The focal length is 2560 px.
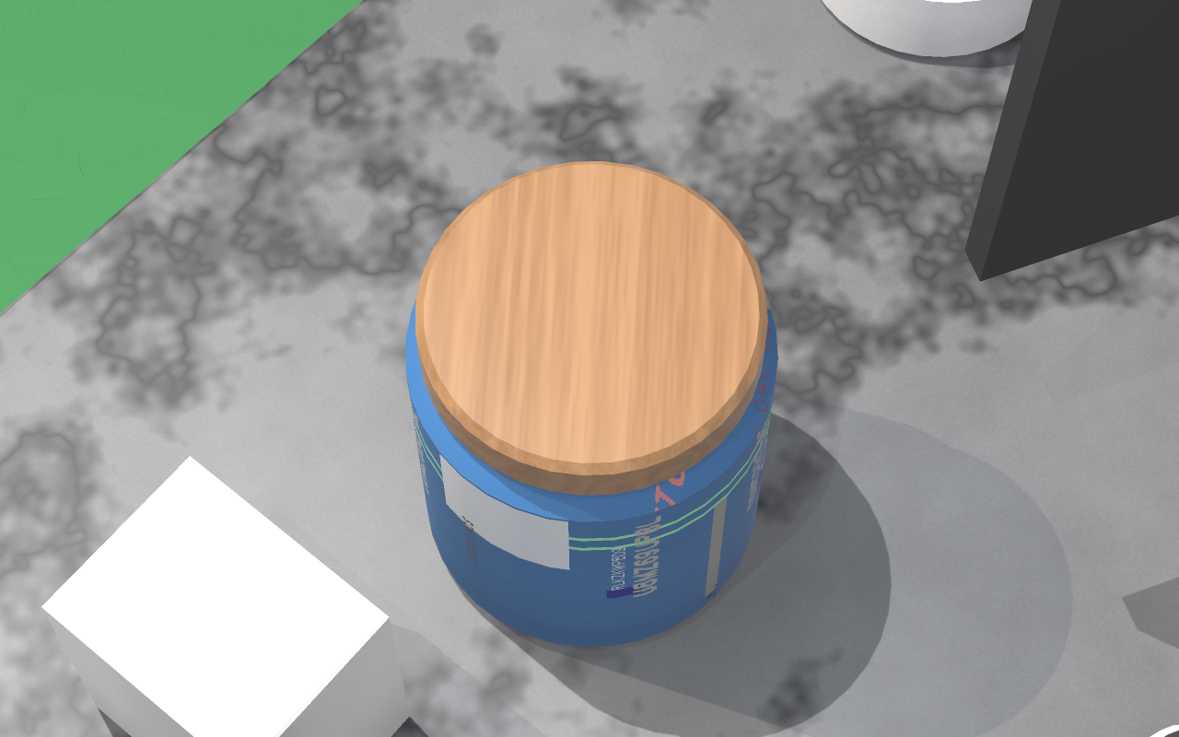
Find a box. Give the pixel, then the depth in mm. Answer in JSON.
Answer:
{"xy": [224, 626], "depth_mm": 573}

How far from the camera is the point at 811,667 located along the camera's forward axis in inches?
25.37

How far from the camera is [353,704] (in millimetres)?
593

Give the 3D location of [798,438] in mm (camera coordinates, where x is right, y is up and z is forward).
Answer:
(55, -18, 672)

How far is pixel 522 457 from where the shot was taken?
0.553m

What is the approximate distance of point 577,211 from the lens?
1.898 ft

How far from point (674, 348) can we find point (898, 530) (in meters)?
0.124

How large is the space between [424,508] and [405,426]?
0.024 m

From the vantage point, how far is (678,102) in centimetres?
71.7

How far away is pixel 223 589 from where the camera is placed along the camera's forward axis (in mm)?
577

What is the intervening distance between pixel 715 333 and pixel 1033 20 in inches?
5.05

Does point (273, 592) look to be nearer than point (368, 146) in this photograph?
Yes

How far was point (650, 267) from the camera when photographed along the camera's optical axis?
572mm

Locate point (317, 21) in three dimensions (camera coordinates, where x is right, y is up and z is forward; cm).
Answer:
(-15.9, 20.2, 149.0)

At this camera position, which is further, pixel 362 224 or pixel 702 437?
pixel 362 224

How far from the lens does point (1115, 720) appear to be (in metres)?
0.638

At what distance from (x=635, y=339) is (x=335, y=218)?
16.2 centimetres

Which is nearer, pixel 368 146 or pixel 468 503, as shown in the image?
pixel 468 503
